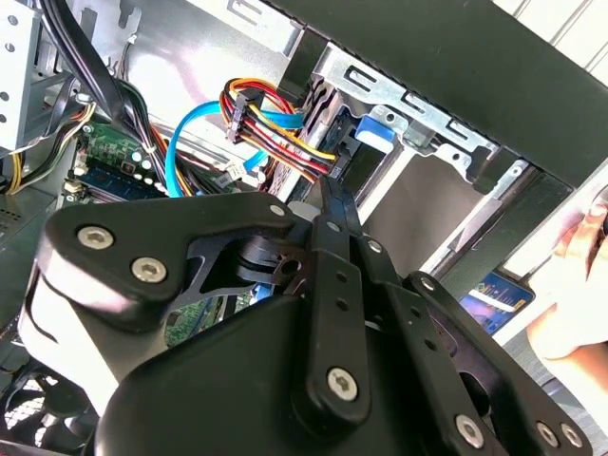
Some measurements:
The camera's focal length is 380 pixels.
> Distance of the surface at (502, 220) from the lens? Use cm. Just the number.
16.5
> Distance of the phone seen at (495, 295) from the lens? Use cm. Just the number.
40.9
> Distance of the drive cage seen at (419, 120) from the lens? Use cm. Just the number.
14.8
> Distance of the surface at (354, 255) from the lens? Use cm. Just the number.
12.2
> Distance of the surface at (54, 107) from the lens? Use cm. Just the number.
23.0
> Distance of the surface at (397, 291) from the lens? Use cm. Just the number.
9.9
